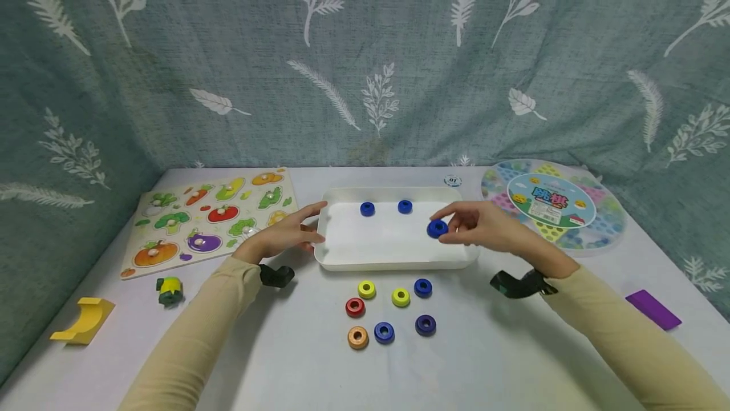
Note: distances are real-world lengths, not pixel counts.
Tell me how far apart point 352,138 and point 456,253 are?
1.137 feet

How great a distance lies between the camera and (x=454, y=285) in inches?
17.74

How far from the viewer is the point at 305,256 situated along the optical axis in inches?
18.61

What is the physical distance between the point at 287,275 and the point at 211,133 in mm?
399

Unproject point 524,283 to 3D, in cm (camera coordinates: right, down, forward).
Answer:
(18.0, 10.3, 33.1)

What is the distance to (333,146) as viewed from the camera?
625mm

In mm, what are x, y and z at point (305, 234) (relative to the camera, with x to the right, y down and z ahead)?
(-107, 50, 433)

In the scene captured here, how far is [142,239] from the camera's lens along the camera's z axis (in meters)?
0.498

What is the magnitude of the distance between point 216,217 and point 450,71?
1.777ft

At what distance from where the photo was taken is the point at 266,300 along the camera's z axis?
1.402 feet

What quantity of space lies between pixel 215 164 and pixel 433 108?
51.5 centimetres

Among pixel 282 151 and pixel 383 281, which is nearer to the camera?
pixel 383 281

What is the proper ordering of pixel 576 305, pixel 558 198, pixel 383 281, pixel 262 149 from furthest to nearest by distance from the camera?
1. pixel 262 149
2. pixel 558 198
3. pixel 383 281
4. pixel 576 305

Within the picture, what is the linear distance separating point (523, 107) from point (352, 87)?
0.361 metres

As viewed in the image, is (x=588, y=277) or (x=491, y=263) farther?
(x=491, y=263)

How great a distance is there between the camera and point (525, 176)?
61.8 cm

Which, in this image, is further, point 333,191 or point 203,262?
point 333,191

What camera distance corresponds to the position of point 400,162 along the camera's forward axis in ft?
2.159

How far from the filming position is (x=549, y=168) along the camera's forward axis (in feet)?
2.086

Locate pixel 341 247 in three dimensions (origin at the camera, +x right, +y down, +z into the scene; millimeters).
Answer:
(-58, 84, 492)

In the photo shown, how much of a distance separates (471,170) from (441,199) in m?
0.136

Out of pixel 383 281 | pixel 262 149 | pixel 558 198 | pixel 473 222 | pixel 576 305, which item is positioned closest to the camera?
pixel 576 305

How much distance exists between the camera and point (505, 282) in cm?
34.4
